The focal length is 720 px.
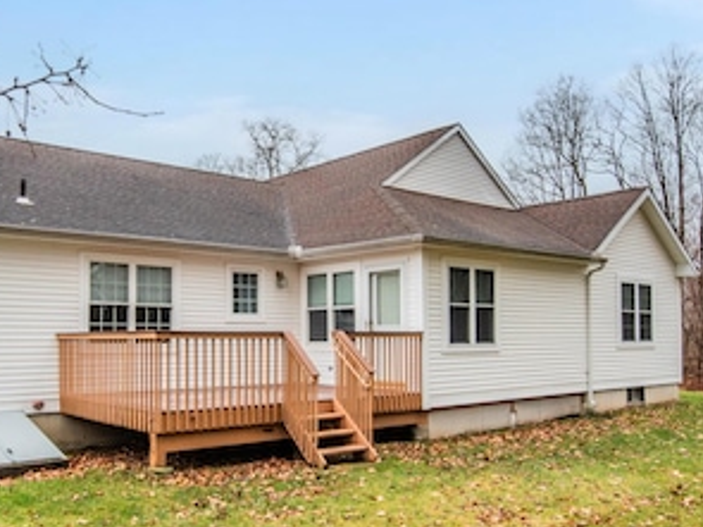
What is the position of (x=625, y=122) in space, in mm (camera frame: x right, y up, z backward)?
(11315, 5890, -32211)

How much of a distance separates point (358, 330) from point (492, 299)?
2498 mm

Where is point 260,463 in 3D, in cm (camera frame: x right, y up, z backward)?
(-127, -274, -976)

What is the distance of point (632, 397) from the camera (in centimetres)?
1685

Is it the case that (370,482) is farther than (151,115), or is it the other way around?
(370,482)

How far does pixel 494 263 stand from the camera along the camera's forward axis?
13.1m

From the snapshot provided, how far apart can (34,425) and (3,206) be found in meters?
3.31

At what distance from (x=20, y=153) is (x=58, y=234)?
9.33 feet

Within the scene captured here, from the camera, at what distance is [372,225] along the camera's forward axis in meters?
12.5

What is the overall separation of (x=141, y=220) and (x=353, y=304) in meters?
3.93

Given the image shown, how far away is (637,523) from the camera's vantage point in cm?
721

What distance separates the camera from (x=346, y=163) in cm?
1596

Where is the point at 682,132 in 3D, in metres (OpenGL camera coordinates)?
(13.25, 5.30, -31.40)

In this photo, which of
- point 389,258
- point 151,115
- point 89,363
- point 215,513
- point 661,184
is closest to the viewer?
point 151,115

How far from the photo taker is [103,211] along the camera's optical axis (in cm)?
1175

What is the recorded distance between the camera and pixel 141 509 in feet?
23.1

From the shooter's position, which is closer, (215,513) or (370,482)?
(215,513)

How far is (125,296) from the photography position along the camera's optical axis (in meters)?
11.5

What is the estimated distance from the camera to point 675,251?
17.7m

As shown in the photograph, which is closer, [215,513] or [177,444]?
[215,513]

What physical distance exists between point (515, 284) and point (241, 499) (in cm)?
758

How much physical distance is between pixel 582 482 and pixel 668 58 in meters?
27.3

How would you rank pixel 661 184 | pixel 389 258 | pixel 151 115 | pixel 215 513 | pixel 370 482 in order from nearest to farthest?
pixel 151 115 < pixel 215 513 < pixel 370 482 < pixel 389 258 < pixel 661 184
